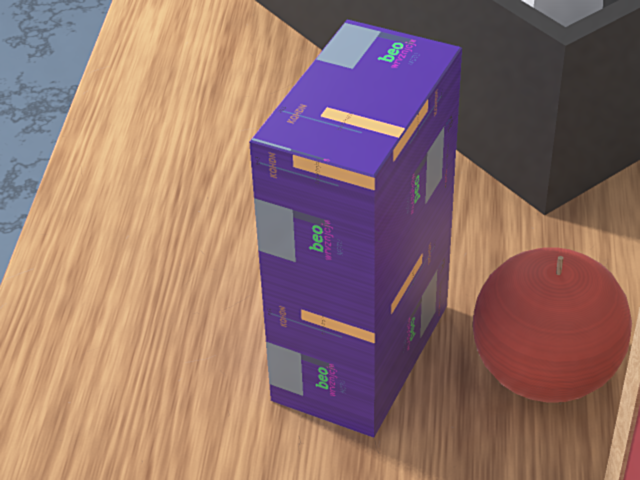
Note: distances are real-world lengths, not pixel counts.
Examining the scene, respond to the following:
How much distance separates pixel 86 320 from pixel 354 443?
169mm

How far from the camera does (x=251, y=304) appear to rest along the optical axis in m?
0.716

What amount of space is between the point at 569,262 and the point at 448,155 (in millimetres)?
79

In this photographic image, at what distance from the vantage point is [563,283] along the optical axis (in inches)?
24.43

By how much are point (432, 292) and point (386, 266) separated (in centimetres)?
9.6

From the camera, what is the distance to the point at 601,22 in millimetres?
694

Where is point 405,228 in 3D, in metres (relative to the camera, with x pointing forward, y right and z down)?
(0.591, 0.039, -0.005)

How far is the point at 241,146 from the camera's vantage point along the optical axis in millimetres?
816

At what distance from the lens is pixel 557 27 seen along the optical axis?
69.1 centimetres

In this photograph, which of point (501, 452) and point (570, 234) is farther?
point (570, 234)

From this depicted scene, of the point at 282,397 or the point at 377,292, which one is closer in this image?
the point at 377,292

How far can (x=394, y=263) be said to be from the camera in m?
0.591

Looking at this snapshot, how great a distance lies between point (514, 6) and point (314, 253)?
0.709 feet

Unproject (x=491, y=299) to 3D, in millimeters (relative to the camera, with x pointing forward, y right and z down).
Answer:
(632, 83, 29)

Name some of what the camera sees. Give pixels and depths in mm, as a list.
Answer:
- box (356, 221): 550 mm

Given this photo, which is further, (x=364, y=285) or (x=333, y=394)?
(x=333, y=394)

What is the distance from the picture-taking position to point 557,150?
0.731m

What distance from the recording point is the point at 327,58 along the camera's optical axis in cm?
58.8
